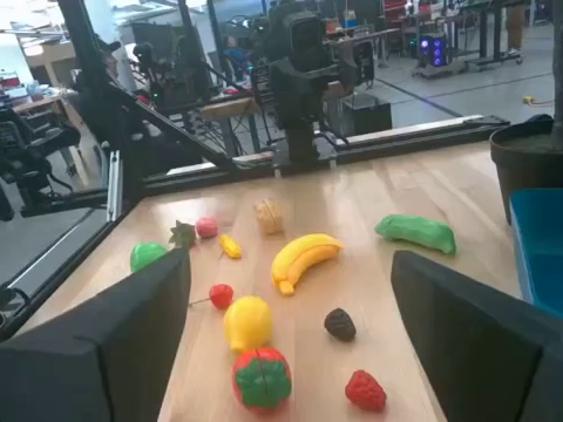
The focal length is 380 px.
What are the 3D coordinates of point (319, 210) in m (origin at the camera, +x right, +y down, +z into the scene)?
(0.056, -0.001, 0.583)

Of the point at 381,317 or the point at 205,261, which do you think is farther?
the point at 205,261

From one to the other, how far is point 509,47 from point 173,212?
5.544 m

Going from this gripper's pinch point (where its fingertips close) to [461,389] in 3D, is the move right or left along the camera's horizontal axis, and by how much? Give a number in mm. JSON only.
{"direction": "right", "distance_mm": 33}

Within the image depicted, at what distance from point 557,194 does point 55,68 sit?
16.315 ft

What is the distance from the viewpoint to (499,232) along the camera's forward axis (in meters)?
0.441

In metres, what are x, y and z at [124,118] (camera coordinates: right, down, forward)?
(-0.313, -0.184, 0.740)

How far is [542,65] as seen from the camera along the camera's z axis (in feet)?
14.823

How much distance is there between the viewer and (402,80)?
501.1cm

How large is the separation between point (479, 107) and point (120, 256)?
12.693 feet

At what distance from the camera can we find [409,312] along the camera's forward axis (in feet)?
0.330

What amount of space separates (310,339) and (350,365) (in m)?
0.046

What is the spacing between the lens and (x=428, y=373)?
9.4cm

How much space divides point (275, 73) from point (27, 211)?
66.0 cm

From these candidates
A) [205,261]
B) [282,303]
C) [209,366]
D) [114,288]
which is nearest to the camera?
[114,288]

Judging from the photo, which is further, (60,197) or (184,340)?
(60,197)

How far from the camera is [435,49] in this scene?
4944mm

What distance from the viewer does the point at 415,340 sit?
0.098m

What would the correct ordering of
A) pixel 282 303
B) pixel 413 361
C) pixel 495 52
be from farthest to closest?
pixel 495 52 > pixel 282 303 > pixel 413 361

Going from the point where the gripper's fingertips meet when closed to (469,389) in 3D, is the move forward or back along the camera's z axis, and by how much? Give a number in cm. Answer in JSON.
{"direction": "back", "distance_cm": 3.1}

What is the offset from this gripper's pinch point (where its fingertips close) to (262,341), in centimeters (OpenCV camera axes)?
(-2.1, 9.2, 21.2)

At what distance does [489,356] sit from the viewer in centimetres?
7.3

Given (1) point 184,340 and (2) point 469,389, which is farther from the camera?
(1) point 184,340

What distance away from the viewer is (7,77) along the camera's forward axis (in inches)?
154.01

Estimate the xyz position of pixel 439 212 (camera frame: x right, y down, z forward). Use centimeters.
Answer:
(20.4, 0.2, 50.7)

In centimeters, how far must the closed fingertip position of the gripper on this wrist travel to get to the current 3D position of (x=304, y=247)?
31.8

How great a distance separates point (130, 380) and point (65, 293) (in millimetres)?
505
